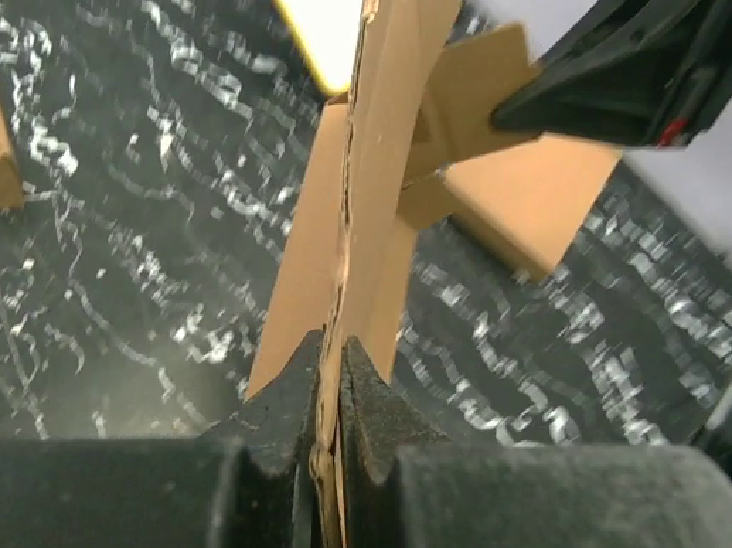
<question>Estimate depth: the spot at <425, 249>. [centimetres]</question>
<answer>50.7 centimetres</answer>
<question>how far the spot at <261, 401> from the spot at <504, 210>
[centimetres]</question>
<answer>45.5 centimetres</answer>
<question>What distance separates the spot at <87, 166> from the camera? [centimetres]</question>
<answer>42.9 centimetres</answer>
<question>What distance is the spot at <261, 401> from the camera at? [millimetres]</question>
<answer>95 millimetres</answer>
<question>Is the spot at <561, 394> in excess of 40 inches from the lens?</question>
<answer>No</answer>
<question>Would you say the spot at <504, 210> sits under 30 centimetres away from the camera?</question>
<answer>No</answer>
